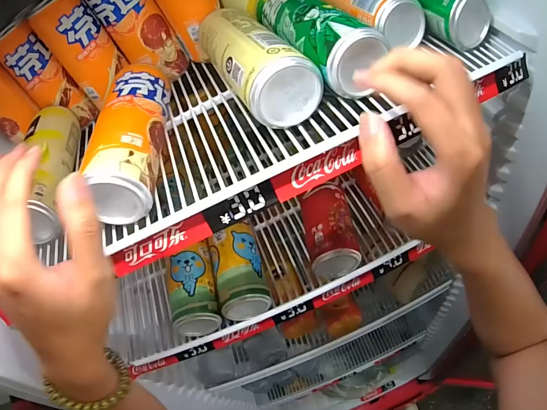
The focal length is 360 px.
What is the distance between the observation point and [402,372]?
110.8 centimetres

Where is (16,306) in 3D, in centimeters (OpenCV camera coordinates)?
(-14.0, 5.7, 15.8)

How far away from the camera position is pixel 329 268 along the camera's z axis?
0.397 metres

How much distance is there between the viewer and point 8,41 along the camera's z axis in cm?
25.3

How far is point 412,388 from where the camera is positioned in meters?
1.104

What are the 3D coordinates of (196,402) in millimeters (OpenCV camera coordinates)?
(-120, 347, 559)

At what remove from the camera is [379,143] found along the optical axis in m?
0.202

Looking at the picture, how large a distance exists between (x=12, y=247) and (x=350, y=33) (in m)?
0.245

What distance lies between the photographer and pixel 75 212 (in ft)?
0.573

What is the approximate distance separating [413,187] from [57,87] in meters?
0.338

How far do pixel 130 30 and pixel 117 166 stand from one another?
0.544ft

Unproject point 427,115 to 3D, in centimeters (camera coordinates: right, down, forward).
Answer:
(8.6, -4.8, 18.0)

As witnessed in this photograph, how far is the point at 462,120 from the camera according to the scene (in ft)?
0.590

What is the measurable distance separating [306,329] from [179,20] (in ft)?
1.695

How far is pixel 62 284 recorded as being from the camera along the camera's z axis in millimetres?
172

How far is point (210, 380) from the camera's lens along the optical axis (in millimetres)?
561
